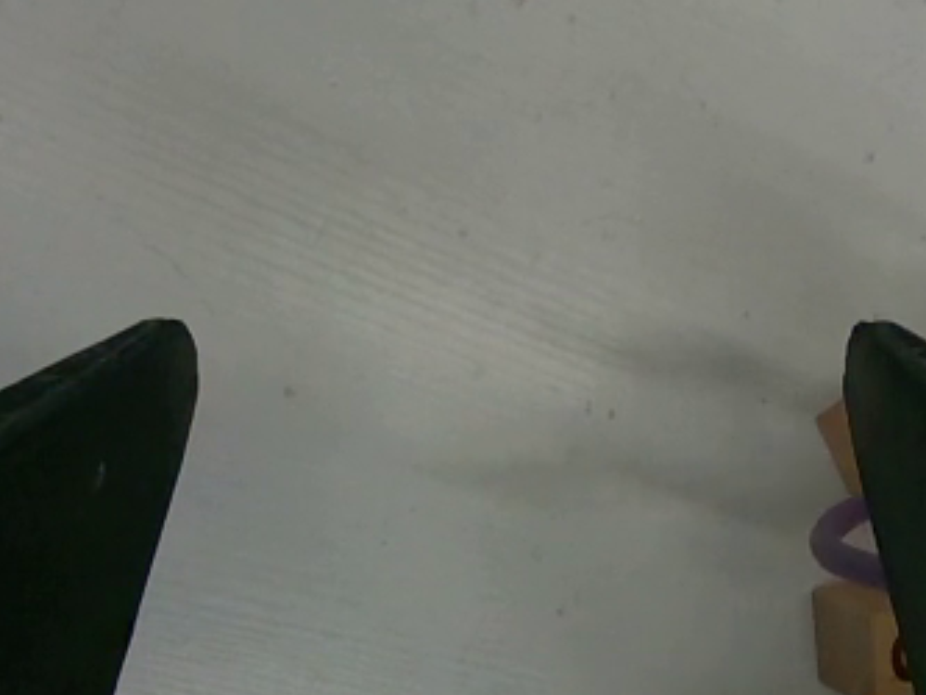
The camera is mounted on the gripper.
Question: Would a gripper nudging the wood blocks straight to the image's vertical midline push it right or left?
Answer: left

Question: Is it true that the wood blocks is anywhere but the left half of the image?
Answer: yes

